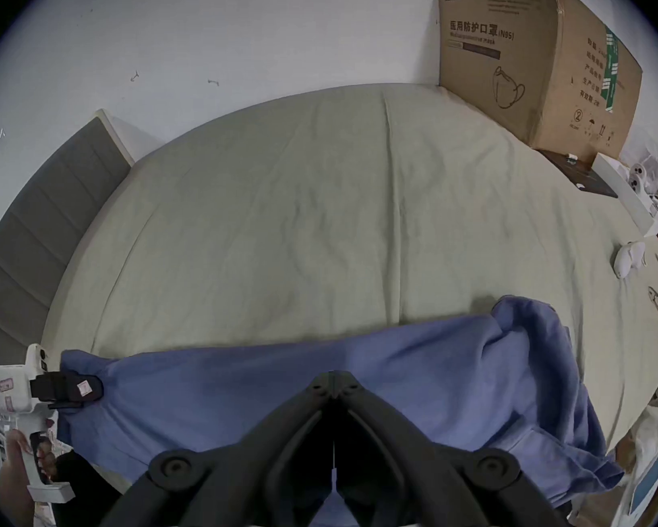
**Camera distance of the surface at <443, 339>? Tell me briefly.**
Its depth is about 17.6 cm.

**Depth order question: does the surface at <399, 434> come after the surface at <226, 218> going away from the camera? (yes/no)**
no

**Which one is closer up, the surface at <414, 403> or the surface at <524, 246>? Tell me briefly.**
Looks like the surface at <414, 403>.

**depth from camera for the surface at <483, 344>
Tell me briefly.**
Depth: 16.1 cm.

**Is the surface at <387, 375> nearer than 28 cm to the camera or not? (yes/no)**
yes

**How far is the surface at <226, 218> to the surface at <483, 344>? Tell me briefly.**
Roughly 36.8 cm.

**Checking: how far is the surface at <387, 375> from the surface at <399, 434>? Tell me briefly.**
Looks like 12.8 cm.

**how far is it the surface at <443, 339> to the surface at <414, 403>
Tell me briefly.**
6.0 cm or so.

